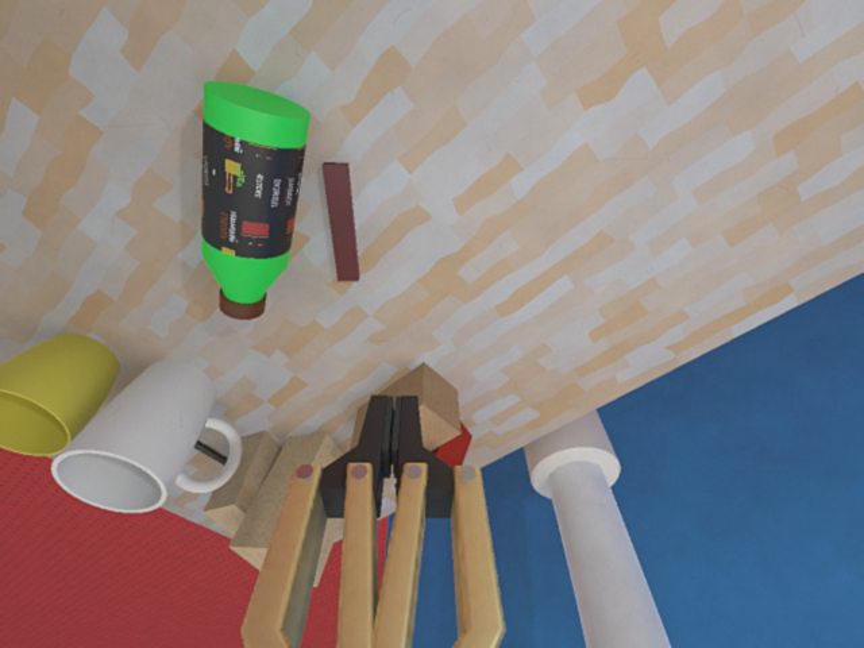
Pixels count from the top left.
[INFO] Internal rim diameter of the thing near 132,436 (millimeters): 68 mm
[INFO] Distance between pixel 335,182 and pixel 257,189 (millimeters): 55 mm
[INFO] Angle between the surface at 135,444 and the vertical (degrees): 1 deg
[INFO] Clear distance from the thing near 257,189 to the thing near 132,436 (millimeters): 99 mm
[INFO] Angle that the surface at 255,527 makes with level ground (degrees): 90 deg
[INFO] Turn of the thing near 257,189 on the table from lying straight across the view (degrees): 71 deg
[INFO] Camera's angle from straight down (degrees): 35 deg
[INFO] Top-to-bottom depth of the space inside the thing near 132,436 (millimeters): 94 mm
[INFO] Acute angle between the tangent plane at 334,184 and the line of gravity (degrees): 90 deg
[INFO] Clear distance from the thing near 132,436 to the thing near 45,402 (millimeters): 6 mm
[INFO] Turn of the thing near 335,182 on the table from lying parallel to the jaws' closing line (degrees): 90 deg
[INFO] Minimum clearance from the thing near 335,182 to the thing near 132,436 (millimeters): 162 mm
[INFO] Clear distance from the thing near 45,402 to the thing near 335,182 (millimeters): 211 mm
